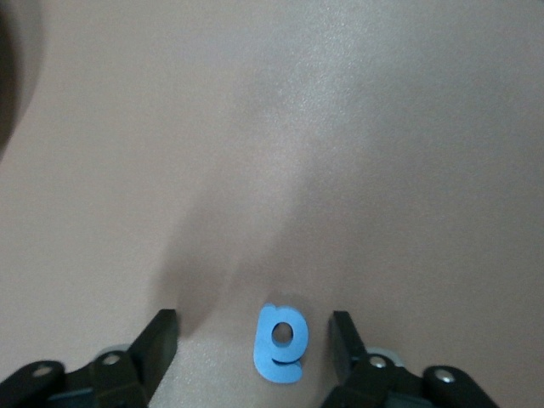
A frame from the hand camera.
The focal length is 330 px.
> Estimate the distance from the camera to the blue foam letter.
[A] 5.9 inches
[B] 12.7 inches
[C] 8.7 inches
A
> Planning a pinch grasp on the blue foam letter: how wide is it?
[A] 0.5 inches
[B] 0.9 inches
B
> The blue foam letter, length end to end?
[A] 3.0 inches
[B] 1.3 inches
B
